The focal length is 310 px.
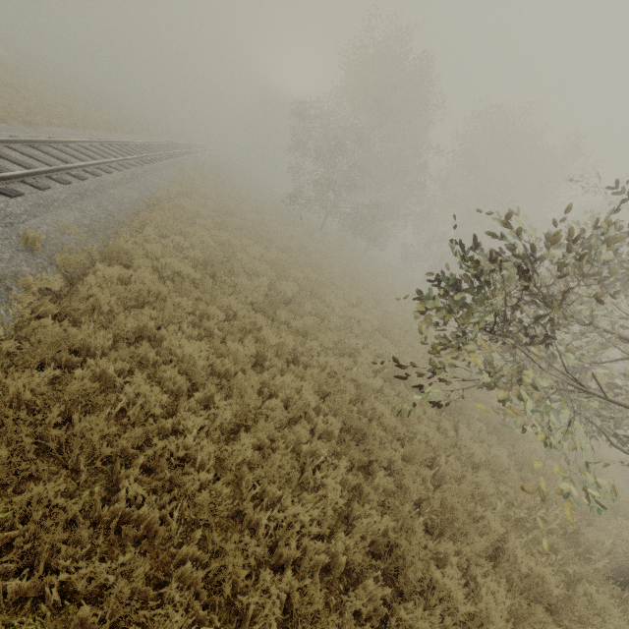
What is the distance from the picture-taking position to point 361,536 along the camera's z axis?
4668 millimetres

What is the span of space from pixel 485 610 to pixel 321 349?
5.86m

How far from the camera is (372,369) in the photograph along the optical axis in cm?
1009

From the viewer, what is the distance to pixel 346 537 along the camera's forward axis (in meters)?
4.33

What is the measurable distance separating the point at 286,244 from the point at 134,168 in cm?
858

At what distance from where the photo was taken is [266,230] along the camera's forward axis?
62.7ft

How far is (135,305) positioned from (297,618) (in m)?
6.07

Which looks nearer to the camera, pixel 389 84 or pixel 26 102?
pixel 26 102

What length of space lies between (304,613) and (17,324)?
219 inches

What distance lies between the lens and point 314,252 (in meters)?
21.1

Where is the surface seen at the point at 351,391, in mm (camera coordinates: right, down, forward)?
(876, 1834, 7477)

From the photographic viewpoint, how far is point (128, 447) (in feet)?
13.3

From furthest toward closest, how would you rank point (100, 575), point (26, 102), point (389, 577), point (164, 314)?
point (26, 102)
point (164, 314)
point (389, 577)
point (100, 575)

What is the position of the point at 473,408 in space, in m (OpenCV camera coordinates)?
(5.20, 3.08, 10.30)

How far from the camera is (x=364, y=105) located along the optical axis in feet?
89.2

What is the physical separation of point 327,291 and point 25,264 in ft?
35.2

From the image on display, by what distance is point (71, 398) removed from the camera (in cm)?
402

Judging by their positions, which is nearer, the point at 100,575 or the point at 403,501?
the point at 100,575

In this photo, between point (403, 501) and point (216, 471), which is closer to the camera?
point (216, 471)

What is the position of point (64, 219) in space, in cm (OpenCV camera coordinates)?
(-606, -230, 762)

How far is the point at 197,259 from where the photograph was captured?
392 inches

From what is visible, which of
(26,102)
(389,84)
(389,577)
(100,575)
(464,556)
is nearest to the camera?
(100,575)
